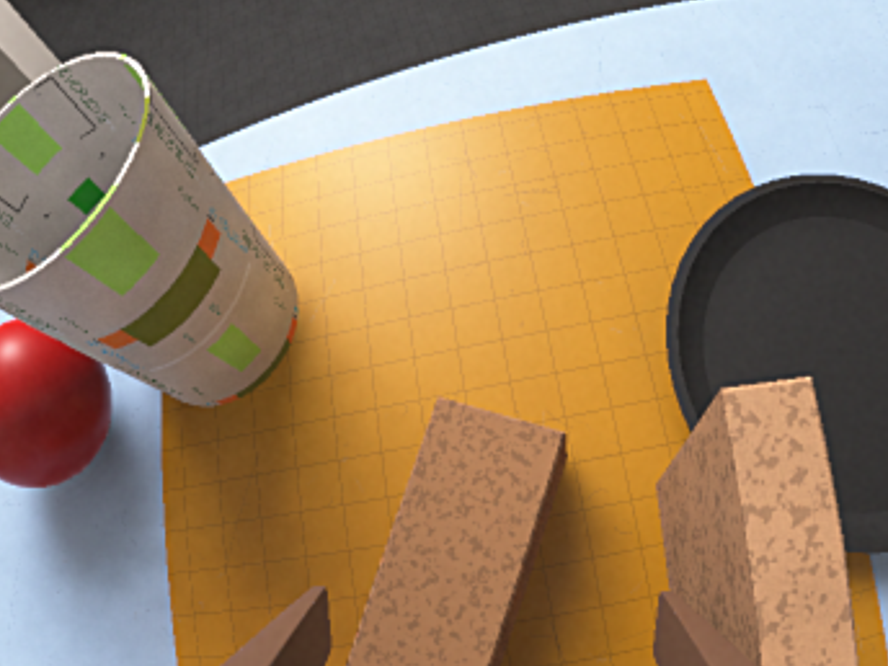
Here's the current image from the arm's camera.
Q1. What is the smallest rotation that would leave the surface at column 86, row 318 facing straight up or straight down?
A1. 88 deg

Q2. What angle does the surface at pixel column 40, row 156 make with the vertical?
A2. 2 deg

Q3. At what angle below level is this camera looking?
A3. 65 deg

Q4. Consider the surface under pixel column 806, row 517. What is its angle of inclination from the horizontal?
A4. 0 deg

